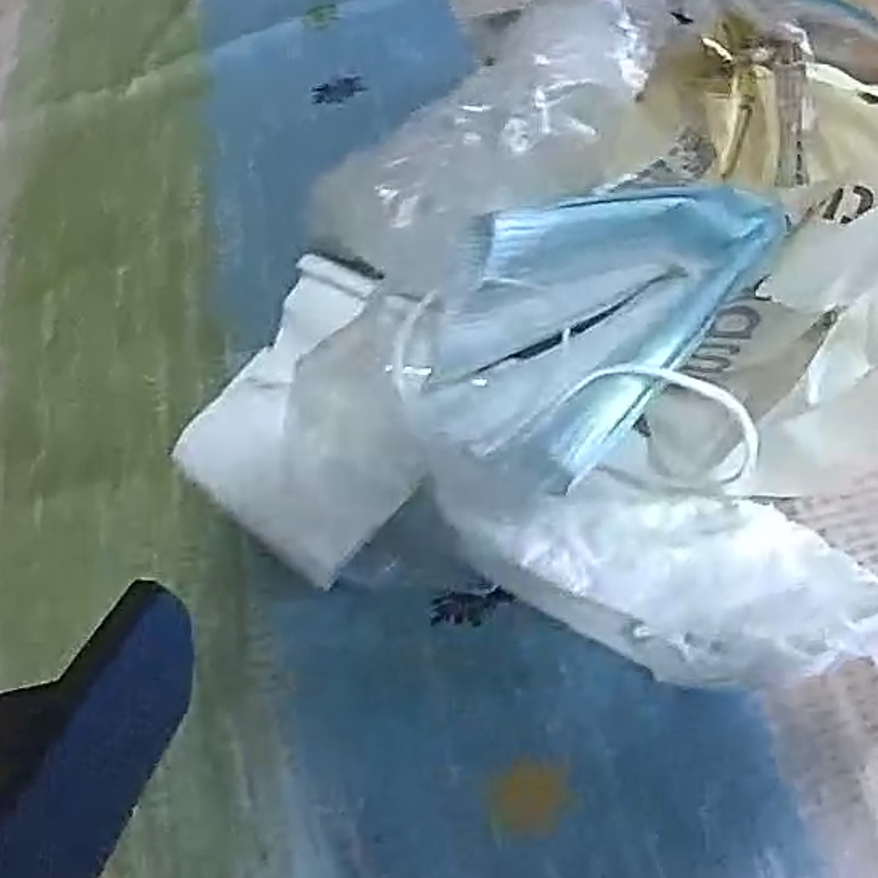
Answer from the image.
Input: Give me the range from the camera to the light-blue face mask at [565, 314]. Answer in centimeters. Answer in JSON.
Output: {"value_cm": 21.9}
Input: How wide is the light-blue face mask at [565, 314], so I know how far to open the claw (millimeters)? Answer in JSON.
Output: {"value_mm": 53}
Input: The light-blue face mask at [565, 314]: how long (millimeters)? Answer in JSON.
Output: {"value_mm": 88}
